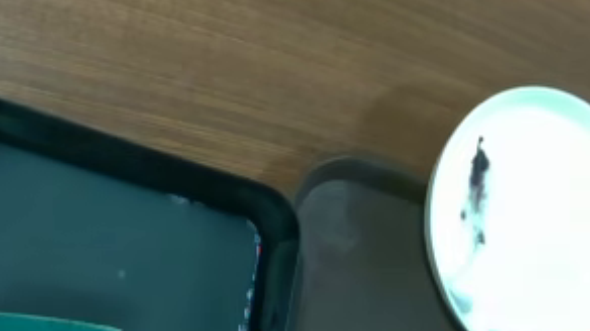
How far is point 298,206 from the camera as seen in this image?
39.5cm

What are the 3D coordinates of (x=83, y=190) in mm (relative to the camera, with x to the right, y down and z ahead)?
(-113, 13, 343)

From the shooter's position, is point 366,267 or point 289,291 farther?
point 366,267

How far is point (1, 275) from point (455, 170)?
0.28 metres

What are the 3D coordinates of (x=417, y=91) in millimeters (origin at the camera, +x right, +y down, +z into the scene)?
(85, -53, 471)

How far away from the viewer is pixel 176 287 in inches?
13.73

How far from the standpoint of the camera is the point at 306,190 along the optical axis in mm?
399

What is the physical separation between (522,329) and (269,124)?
8.27 inches

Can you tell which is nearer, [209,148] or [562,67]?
[209,148]

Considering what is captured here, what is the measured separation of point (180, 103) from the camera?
388 millimetres

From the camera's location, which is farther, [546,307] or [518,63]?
[518,63]

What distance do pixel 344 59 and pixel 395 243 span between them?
0.13 meters

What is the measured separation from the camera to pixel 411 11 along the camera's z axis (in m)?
0.49

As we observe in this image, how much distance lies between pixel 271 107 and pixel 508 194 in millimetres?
171

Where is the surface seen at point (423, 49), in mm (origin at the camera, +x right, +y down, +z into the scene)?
(93, -86, 487)

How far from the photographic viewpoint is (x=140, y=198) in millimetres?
355

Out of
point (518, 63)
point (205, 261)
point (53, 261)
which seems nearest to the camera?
point (53, 261)

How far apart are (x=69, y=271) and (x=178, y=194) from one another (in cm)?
7.1

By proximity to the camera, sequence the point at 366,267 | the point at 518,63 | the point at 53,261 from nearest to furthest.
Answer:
1. the point at 53,261
2. the point at 366,267
3. the point at 518,63

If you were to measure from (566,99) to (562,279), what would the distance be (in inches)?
4.80

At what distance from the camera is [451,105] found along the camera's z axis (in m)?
0.48

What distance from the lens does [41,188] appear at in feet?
1.09

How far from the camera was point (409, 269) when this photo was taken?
1.371ft
